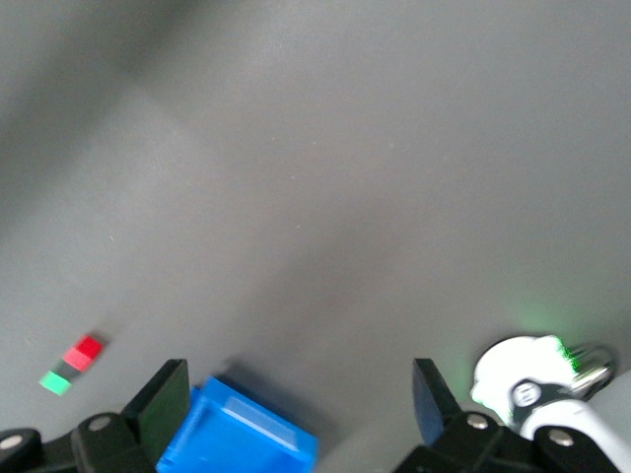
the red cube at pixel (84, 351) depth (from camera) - 641 mm
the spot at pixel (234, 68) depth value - 518 mm
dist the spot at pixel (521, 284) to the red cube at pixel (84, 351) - 768 mm
